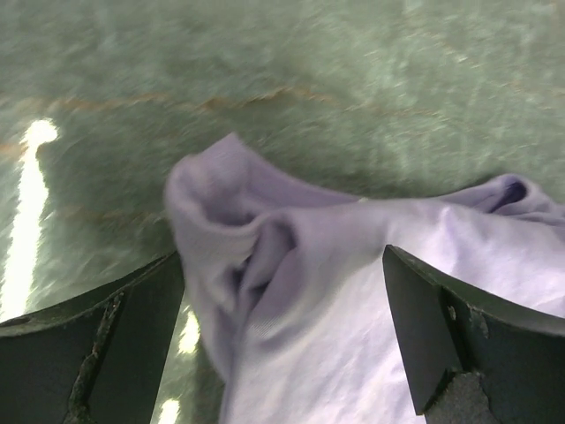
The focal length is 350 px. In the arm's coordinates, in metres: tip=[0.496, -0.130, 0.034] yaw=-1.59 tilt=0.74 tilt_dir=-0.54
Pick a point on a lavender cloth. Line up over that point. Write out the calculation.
Lavender cloth: at (281, 252)
Going straight down, the gripper lands at: (283, 256)
Error right in the image ≈ -0.007 m
Error up in the image ≈ 0.008 m
Image right, in the arm's axes = (cos(yaw), sin(yaw)) = (cos(-1.59), sin(-1.59)) = (-0.019, -1.000)
Image up, in the arm's axes = (-sin(yaw), cos(yaw)) = (1.000, -0.019)
Move = error right · image right + error up · image up = -0.007 · (-0.019, -1.000) + 0.008 · (1.000, -0.019) = (0.008, 0.007) m
Goal = tip + move = (0.496, -0.130) + (0.008, 0.007) = (0.504, -0.123) m
Length of the move = √(0.008² + 0.007²) = 0.011 m
Lined up to begin with (within 0.02 m)? 0.011 < 0.02, so yes
